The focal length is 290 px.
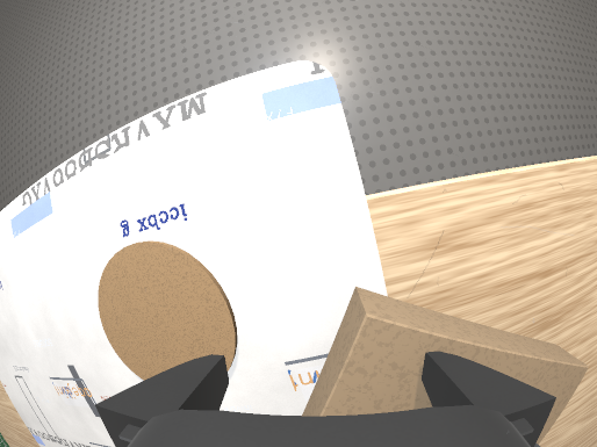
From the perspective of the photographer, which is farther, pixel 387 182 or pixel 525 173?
pixel 387 182

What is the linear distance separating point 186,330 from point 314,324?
2.71 inches

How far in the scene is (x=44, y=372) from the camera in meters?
0.16

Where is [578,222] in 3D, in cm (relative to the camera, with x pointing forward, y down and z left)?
(12.1, -0.4, -17.7)

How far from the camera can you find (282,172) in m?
0.13

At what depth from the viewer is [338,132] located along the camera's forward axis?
130 millimetres

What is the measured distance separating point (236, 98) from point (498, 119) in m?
0.89

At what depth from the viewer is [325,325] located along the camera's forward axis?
0.450 ft

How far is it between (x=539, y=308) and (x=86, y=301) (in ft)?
0.95

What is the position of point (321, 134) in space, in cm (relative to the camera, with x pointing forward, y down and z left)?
(13.1, -4.2, -1.0)

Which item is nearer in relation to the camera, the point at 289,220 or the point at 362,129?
the point at 289,220

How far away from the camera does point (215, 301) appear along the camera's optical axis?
13.7cm

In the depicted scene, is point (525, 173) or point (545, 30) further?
point (545, 30)

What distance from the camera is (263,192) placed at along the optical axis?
0.14 meters

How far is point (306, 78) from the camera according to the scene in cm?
12.9

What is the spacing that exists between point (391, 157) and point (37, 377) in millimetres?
825

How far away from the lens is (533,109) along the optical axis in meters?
0.68
